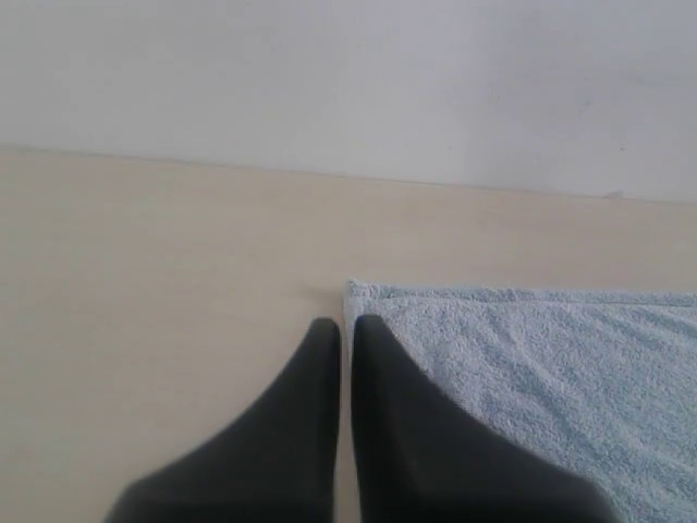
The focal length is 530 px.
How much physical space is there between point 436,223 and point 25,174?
46.1cm

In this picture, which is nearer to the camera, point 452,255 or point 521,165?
point 452,255

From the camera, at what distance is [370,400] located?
0.086m

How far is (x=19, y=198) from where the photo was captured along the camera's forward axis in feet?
1.833

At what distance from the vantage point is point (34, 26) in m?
0.588

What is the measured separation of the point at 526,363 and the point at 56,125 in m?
0.588

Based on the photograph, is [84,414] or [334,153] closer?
[84,414]

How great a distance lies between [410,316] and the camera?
17.59 inches

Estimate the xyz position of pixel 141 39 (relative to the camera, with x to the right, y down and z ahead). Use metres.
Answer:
(-0.226, -0.217, 0.595)

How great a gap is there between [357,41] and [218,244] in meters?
0.273

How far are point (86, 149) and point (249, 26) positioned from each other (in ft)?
0.853

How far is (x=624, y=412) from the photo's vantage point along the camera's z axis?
1.237ft

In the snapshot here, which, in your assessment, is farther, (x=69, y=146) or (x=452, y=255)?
(x=69, y=146)

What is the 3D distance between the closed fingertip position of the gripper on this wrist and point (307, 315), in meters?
0.320

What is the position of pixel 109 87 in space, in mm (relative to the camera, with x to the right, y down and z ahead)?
(-274, -173, 625)

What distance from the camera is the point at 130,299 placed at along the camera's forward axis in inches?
17.16

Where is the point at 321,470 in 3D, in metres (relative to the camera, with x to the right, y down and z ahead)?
(-0.003, 0.026, 0.061)

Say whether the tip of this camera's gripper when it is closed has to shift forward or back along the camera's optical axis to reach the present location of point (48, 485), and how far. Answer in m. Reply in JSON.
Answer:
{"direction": "forward", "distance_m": 0.175}

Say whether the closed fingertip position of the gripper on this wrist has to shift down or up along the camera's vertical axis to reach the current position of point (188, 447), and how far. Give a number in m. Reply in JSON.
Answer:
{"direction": "down", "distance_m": 0.094}

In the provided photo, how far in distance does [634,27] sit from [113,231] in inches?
23.03

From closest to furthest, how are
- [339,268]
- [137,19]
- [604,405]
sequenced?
[604,405]
[339,268]
[137,19]

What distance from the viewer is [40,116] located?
64.4cm

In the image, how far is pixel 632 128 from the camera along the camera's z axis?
2.134ft

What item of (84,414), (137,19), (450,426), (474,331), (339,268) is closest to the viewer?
(450,426)

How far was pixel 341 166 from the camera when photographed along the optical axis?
0.678 meters

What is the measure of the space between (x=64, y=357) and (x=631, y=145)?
0.645m

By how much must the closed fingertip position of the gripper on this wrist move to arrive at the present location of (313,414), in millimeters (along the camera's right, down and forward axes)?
(-6, -7, -44)
